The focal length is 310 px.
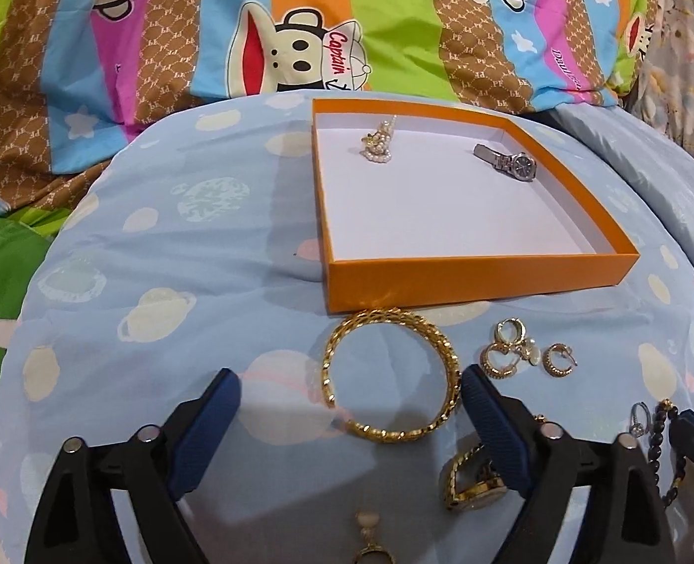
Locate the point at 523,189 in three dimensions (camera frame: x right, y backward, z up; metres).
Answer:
(0.148, -0.219, 0.078)

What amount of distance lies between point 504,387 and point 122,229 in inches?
9.69

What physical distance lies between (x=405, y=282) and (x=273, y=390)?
2.75 inches

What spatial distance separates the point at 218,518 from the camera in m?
0.079

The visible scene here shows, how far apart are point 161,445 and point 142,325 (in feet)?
0.284

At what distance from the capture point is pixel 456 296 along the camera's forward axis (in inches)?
5.46

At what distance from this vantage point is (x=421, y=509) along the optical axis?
0.087m

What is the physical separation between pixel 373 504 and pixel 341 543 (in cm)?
1.9

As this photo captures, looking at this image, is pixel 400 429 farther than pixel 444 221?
No

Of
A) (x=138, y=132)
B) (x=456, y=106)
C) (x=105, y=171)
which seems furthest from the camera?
(x=138, y=132)

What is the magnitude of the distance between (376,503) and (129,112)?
56.6cm

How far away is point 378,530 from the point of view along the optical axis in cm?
8.2

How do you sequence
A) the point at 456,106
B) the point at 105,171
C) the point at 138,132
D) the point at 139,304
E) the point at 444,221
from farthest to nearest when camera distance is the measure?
the point at 138,132 → the point at 456,106 → the point at 105,171 → the point at 444,221 → the point at 139,304

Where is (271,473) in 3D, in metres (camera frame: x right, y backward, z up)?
(-0.027, -0.094, -0.070)

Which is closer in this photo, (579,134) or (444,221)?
(444,221)

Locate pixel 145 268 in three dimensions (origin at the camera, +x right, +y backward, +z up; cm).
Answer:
(-11.5, -14.8, 0.8)

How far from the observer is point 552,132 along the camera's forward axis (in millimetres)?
356

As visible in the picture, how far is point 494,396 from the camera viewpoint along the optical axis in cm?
8.6

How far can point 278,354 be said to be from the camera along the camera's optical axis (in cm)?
12.4

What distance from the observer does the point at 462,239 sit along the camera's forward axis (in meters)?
0.174

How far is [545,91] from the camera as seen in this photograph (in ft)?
1.247

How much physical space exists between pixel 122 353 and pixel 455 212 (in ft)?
0.689

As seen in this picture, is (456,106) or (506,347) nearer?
(506,347)
